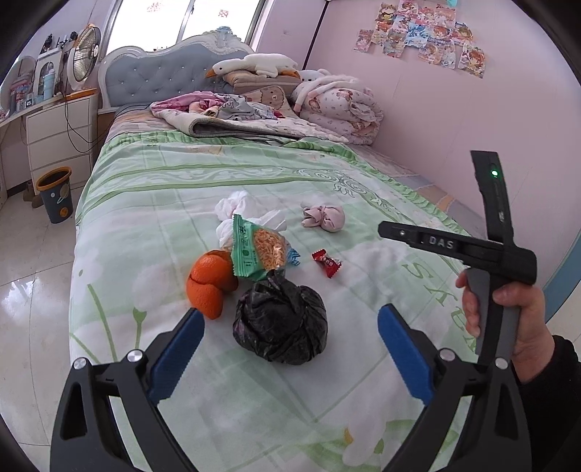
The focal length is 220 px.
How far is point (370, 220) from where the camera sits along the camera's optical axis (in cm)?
44.5

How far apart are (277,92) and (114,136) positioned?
1.221 m

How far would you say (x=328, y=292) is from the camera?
248mm

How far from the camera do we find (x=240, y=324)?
0.151 metres

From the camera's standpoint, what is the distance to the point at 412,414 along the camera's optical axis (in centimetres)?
14.7

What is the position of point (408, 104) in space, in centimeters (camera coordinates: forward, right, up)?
(131.3, 92.6, 112.8)

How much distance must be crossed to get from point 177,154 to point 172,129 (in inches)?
13.41

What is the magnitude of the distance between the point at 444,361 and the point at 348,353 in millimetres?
136

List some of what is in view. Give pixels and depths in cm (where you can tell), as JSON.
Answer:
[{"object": "red candy wrapper", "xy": [326, 262], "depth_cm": 27.1}, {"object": "goose plush", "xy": [254, 67], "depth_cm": 130.1}, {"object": "small bin", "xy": [56, 194]}, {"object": "green bedspread", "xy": [152, 203], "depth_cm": 28.0}, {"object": "pink wad", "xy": [324, 217], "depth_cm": 35.3}, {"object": "green snack packet", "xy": [254, 250], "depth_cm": 20.3}]

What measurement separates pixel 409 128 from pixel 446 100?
1.355 ft

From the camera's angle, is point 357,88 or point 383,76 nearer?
point 357,88

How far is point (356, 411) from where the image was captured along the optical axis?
0.457 ft

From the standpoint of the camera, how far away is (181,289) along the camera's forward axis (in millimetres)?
189

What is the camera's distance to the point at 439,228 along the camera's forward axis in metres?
0.570

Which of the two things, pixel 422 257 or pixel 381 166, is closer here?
pixel 422 257

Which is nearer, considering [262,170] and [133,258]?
[133,258]

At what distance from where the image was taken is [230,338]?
0.169m

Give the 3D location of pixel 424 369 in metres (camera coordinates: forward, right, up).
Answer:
(0.063, 0.050, -0.045)
